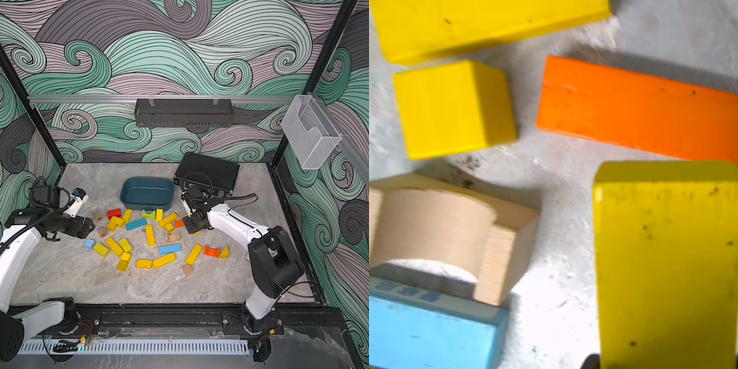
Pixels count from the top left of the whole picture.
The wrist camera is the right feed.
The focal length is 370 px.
<question>depth of the yellow bar at pixel [667, 271]
Measure in centimetres. Digits only.</question>
<answer>7.1</answer>
<question>What's the camera's distance to point [401, 241] in centimetres? Digits only.</question>
<answer>17.1</answer>
<question>Find the depth of point [410, 259]. Measure in centimetres. Digits only.</question>
<answer>17.5</answer>
<question>Does the camera see point [402, 26] from a shorter distance than point [729, 223]? Return a boolean.</question>
<answer>false</answer>
<question>What distance is point [417, 180] from the camera at in centimetres? Digits only.</question>
<answer>17.4</answer>
<question>Depth of point [551, 367] from the viewer in centimetres? Digits only.</question>
<answer>18.3</answer>
<question>Say whether point [405, 241] is located less than 10cm from the camera that shot this. Return a boolean.</question>
<answer>false</answer>
<question>Compute the norm of the vector from point [729, 223] to the yellow bar at pixel [667, 271]. Measure in centimetres. Digits only.</question>
<answer>1.5</answer>
